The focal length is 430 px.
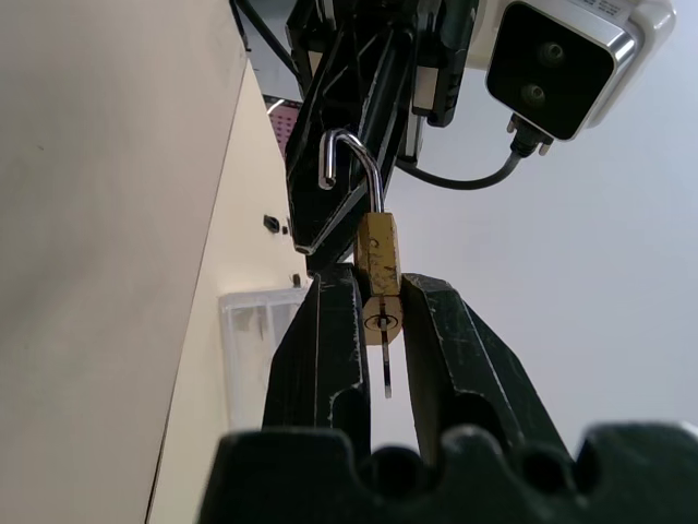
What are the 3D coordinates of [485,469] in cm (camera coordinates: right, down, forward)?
(1.7, 2.6, 5.3)

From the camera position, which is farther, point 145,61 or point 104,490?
point 145,61

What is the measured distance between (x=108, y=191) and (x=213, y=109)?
0.20 m

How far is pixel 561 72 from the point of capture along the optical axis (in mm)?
147

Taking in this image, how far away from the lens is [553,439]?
0.06 m

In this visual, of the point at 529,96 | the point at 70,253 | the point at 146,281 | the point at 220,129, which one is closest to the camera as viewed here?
the point at 529,96

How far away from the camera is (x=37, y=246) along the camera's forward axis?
0.19m

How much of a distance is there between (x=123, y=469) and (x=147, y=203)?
0.16 metres

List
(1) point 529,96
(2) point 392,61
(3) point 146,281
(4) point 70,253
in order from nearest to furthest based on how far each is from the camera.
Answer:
(2) point 392,61 < (1) point 529,96 < (4) point 70,253 < (3) point 146,281

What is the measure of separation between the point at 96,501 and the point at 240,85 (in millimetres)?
431

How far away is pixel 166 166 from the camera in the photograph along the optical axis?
307 mm

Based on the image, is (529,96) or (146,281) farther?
(146,281)

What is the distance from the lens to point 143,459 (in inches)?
10.00

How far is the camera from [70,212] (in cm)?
20.8

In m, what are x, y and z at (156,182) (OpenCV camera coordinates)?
(-0.130, -0.053, 0.291)

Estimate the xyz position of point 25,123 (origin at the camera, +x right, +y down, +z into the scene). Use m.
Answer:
(-0.141, -0.060, 0.185)

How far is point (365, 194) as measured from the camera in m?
0.12

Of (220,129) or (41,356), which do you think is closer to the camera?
(41,356)

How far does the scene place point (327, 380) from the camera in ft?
0.20

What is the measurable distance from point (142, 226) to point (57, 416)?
12.1 centimetres

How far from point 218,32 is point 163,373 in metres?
0.35

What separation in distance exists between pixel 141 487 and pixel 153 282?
0.12 meters

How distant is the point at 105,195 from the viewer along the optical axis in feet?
0.77
